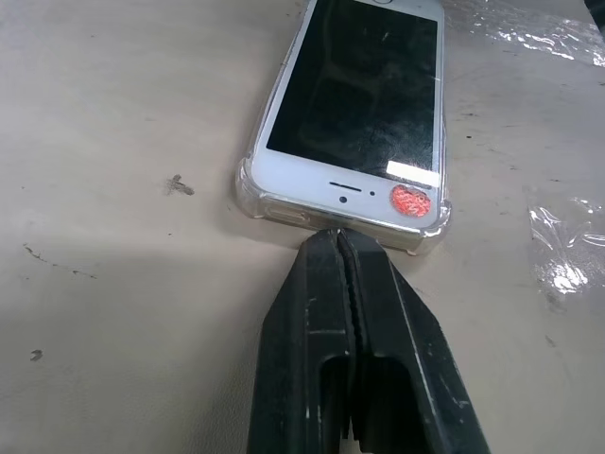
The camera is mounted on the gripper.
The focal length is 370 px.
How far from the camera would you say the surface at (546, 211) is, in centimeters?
11.6 centimeters from the camera.
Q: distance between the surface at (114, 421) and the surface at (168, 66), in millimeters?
The distance is about 110 millimeters.
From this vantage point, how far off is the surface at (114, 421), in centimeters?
It's about 7.1 centimeters away.
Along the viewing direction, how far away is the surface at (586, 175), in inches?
The surface at (586, 175) sits about 5.0 inches away.
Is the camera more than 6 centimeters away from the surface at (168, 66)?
Yep
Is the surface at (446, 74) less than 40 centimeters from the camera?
Yep
